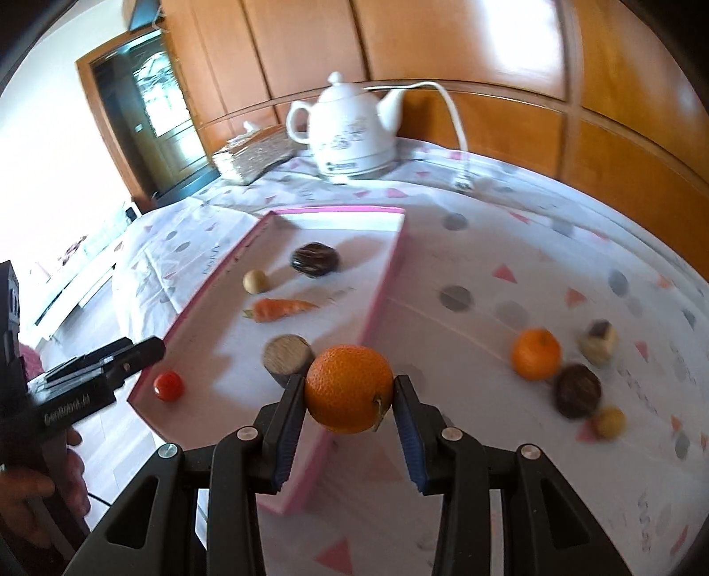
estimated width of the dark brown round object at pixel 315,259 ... 43 millimeters
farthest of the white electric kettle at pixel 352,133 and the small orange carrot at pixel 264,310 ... The white electric kettle
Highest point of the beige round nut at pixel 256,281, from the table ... 26 millimeters
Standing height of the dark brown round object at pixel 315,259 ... 32 millimeters
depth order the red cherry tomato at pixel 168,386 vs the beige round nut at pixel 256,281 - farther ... The beige round nut
